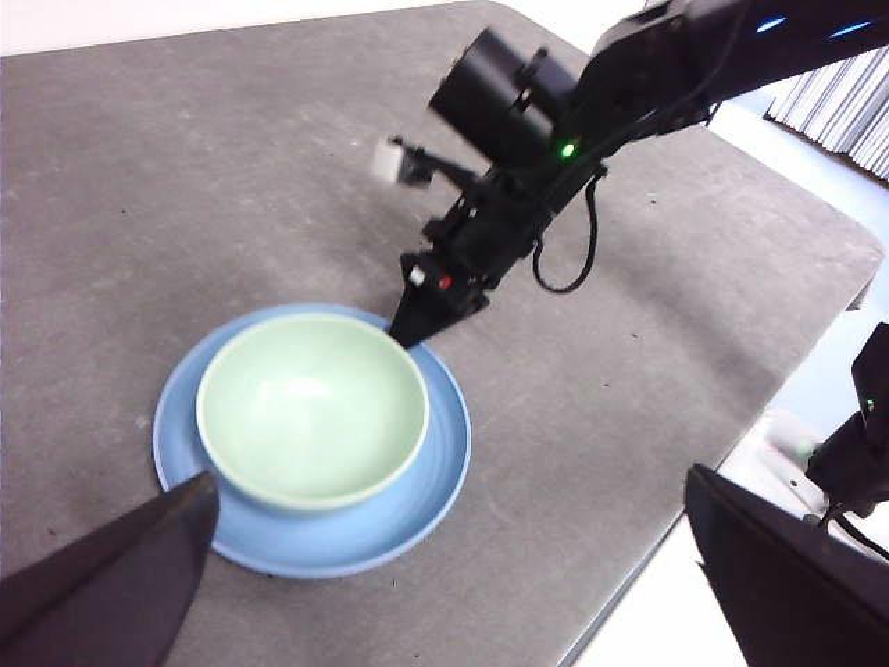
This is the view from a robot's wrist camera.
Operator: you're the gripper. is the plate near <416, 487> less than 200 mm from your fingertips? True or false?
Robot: false
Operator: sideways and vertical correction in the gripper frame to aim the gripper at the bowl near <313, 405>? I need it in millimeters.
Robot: left: 100; down: 128
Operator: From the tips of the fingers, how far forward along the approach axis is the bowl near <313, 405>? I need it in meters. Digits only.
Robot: 0.288
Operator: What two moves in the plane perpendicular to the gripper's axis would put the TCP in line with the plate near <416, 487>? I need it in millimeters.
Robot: left: 27; down: 172
